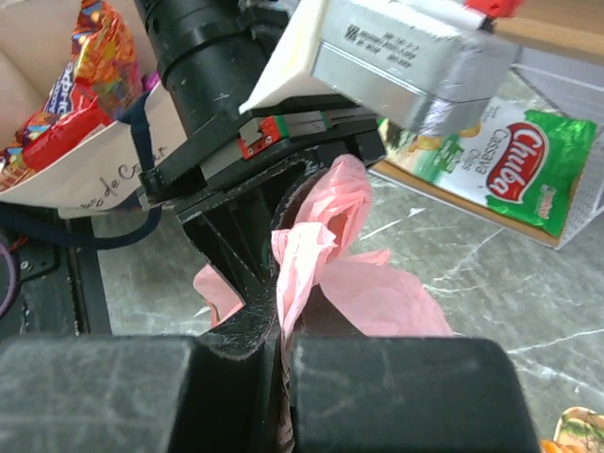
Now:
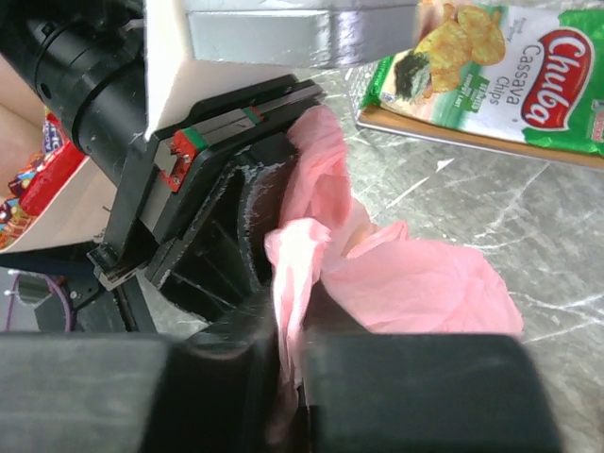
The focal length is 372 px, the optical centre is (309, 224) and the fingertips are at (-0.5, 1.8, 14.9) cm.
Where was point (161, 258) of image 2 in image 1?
[198, 200]
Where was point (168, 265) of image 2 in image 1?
[201, 208]
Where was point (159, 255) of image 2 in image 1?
[197, 196]
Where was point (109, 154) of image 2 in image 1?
[191, 101]
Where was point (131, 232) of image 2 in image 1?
[186, 173]
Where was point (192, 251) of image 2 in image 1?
[227, 204]
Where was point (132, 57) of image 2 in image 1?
[242, 28]
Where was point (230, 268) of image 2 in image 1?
[250, 227]
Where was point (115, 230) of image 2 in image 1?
[173, 165]
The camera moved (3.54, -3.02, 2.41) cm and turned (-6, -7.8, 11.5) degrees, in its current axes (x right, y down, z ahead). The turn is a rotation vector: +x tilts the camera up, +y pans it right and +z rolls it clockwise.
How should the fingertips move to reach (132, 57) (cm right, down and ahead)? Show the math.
Same point in image 1: (242, 28)
Lens distortion: small
Without the rotation = (242, 28) rotated by (6, 7.8, -11.5) degrees = (248, -6)
Parallax in x = 248 - 132 = 116 px
Pixels from centre = 248 - 309 = -61 px
Depth = (focal length * move right - pixels from centre * move ahead) / parallax = (372 * 3.54 - (-61) * 2.41) / 116 = (1316.88 - (-147.01)) / 116 = 1463.89 / 116 = 12.6 cm
Right of the camera = (x - centre x) * depth / focal length = (132 - 309) * 12.6 / 372 = -6.0 cm
Down from the camera = (y - centre y) * depth / focal length = (57 - 224) * 12.6 / 372 = -5.7 cm
Offset = (right, down, depth) - fingertips = (-6.0, -5.7, 12.6) - (-0.5, 1.8, 14.9) = (-5.5, -7.5, -2.3) cm
Is that point where the fingertips would close? no
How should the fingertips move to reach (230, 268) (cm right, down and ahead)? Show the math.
Same point in image 1: (250, 227)
Lens distortion: small
Without the rotation = (250, 227) rotated by (6, 7.8, -11.5) degrees = (299, 195)
Parallax in y = 195 - 268 = -73 px
Pixels from centre = 195 - 224 = -29 px
Depth = (focal length * move down - pixels from centre * move ahead) / parallax = (372 * (-3.02) - (-29) * 2.41) / (-73) = (-1123.44 - (-69.89)) / (-73) = -1053.55 / (-73) = 14.4 cm
Right of the camera = (x - centre x) * depth / focal length = (230 - 309) * 14.4 / 372 = -3.1 cm
Down from the camera = (y - centre y) * depth / focal length = (268 - 224) * 14.4 / 372 = 1.7 cm
Offset = (right, down, depth) - fingertips = (-3.1, 1.7, 14.4) - (-0.5, 1.8, 14.9) = (-2.6, -0.1, -0.5) cm
Is that point where the fingertips would close? maybe
